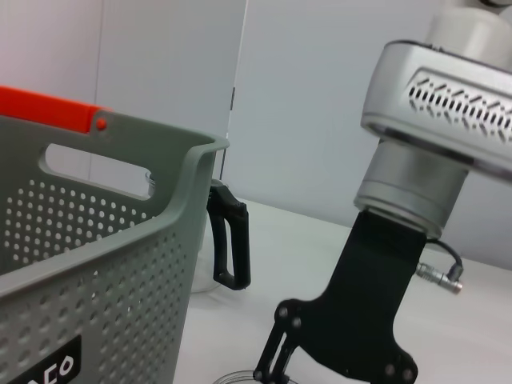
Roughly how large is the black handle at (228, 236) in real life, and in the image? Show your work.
Actual size ≈ 10.6 cm
Endpoints: (227, 187), (230, 288)
Size in the image = √((230 − 227)² + (288 − 187)²) = 101 px
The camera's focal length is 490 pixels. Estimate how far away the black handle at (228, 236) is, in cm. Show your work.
Depth = focal length × actual size ÷ size in the image = 490 × 10.6 ÷ 101 = 51.4 cm
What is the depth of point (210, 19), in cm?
77.8
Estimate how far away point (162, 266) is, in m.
0.281
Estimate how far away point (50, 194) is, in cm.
40.8
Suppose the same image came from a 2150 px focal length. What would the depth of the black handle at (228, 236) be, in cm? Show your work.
Depth = focal length × actual size ÷ size in the image = 2150 × 10.6 ÷ 101 = 225.6 cm
